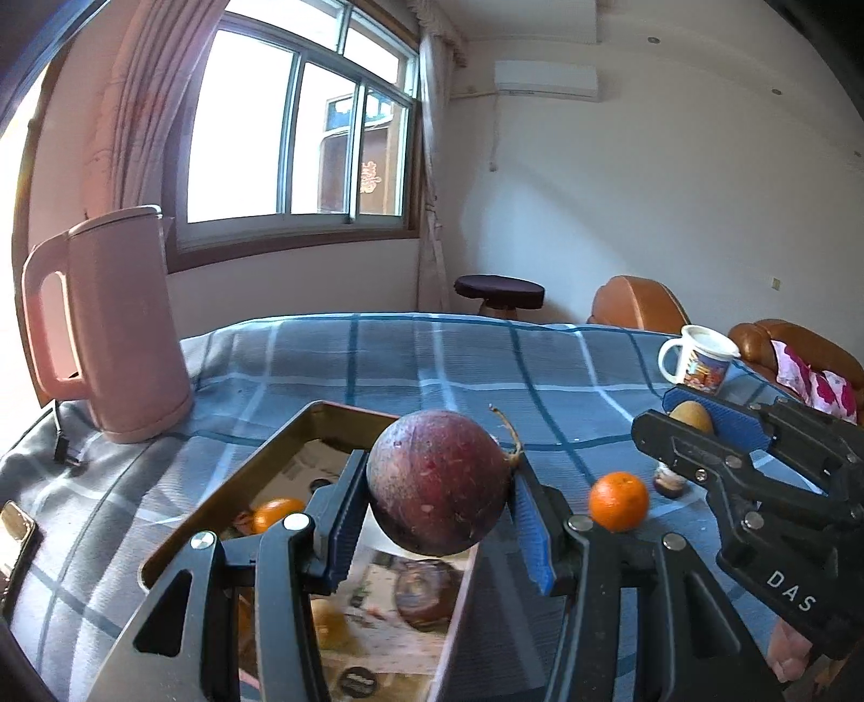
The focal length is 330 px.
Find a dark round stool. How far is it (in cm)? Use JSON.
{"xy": [502, 296], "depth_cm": 204.7}
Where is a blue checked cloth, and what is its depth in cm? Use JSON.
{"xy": [571, 388], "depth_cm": 39.5}
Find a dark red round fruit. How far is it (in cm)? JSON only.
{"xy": [436, 471], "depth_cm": 9.2}
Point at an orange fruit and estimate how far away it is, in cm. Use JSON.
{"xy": [619, 495], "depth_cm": 19.2}
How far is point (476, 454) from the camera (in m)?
0.097
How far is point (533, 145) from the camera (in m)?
2.017
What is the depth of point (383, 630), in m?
0.133
